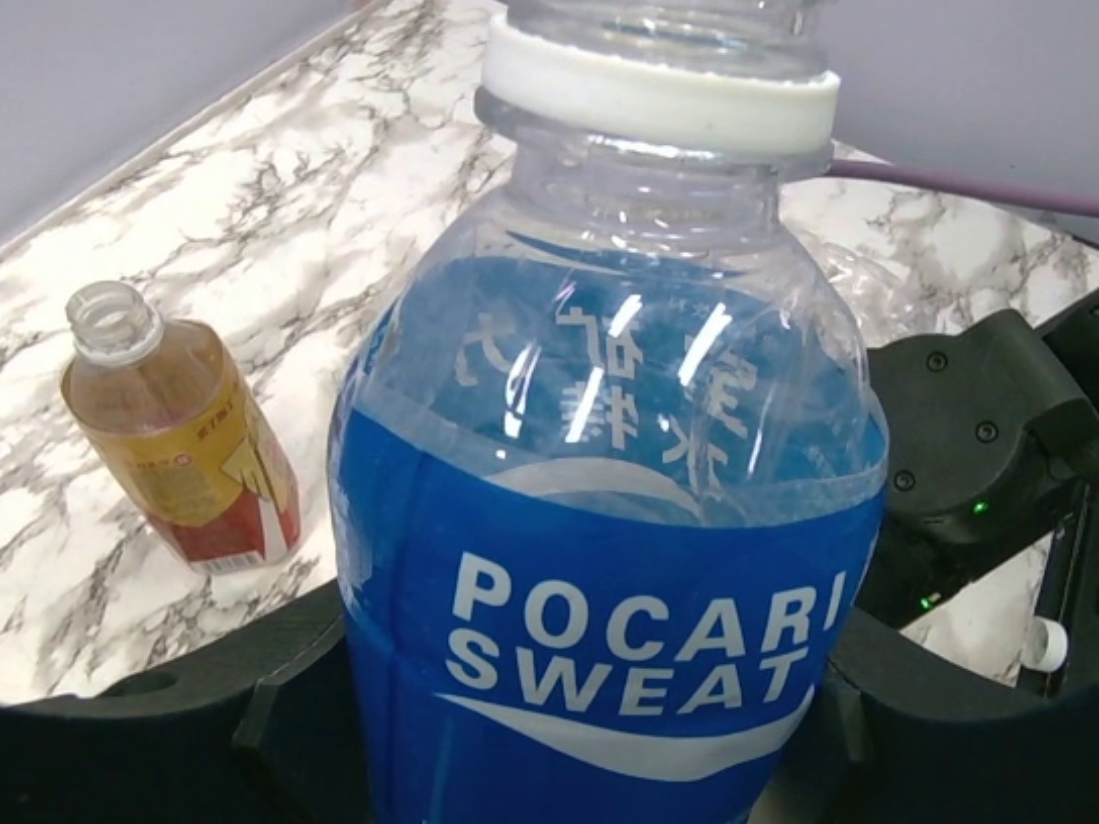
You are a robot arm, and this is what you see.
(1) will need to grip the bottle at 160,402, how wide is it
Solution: Roughly 2.6 inches.
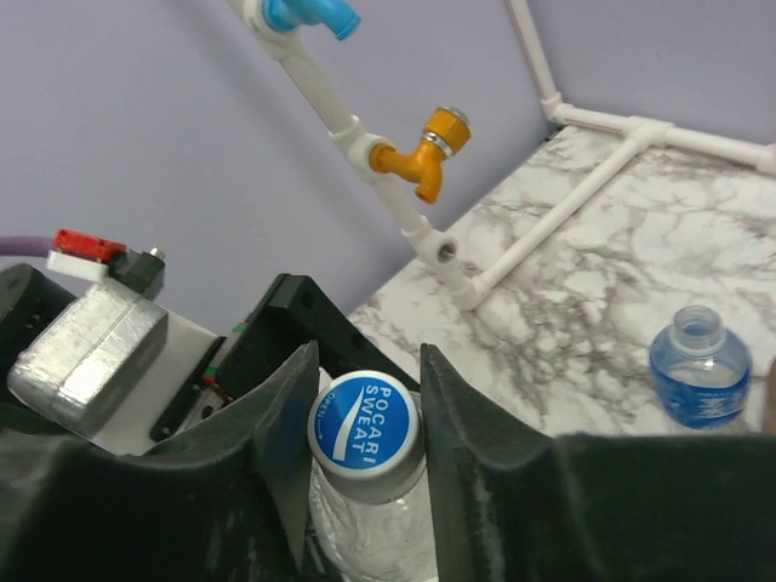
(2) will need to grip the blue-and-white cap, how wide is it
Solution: Roughly 1.0 inches.
